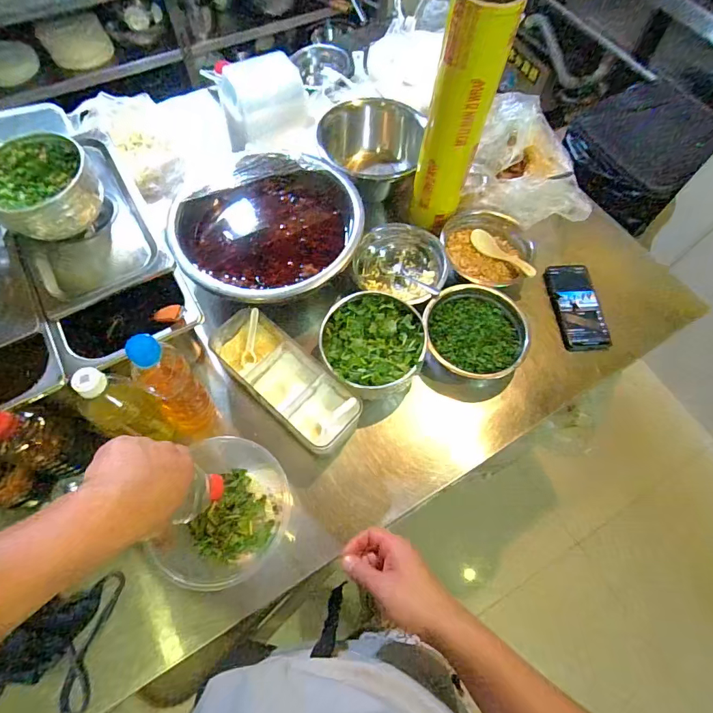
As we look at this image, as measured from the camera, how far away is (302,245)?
0.725 meters

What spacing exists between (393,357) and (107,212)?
18.61 inches

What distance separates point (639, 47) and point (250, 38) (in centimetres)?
157.2

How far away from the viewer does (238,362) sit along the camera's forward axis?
0.651 m

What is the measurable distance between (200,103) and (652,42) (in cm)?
166.4

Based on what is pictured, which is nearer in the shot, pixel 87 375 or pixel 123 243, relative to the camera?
pixel 87 375

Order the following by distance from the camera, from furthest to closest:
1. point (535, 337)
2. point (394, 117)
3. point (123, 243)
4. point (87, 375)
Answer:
point (394, 117) > point (535, 337) > point (123, 243) > point (87, 375)

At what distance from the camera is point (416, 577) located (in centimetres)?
44.8

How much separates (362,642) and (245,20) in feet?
7.320

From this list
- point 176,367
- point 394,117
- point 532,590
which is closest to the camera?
point 176,367

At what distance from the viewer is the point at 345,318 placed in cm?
64.7

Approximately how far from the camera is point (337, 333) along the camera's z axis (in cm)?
64.1

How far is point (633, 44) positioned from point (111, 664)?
2383mm

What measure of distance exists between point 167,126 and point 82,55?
3.591 ft

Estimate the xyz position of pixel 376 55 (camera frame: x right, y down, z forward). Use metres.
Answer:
(0.051, -0.754, 1.077)

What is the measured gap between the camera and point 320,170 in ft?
2.422

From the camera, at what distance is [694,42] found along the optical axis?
1449 millimetres

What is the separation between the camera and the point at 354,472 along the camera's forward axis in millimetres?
617

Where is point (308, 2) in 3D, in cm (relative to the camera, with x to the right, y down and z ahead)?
(-20.7, -152.3, 184.9)

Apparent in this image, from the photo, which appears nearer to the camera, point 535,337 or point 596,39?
point 535,337

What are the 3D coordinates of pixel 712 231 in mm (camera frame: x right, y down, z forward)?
(1043, -365, 1258)

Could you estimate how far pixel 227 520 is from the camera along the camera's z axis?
1.878 feet

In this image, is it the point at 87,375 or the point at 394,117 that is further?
the point at 394,117
